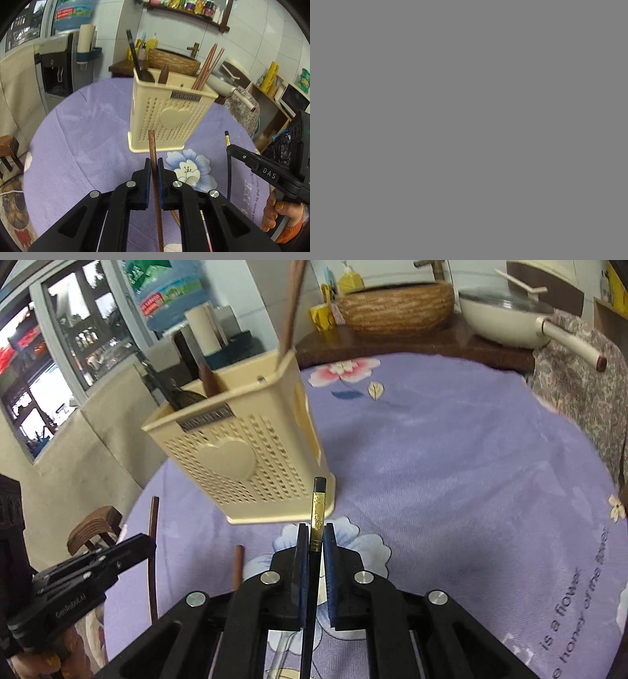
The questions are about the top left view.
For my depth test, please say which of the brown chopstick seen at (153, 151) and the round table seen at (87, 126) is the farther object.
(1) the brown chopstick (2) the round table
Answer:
(2)
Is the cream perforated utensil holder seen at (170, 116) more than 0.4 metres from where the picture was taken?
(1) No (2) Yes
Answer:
(1)
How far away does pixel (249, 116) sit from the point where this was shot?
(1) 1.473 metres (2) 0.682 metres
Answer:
(2)
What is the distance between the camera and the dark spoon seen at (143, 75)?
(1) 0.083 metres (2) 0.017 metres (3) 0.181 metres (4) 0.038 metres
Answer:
(3)
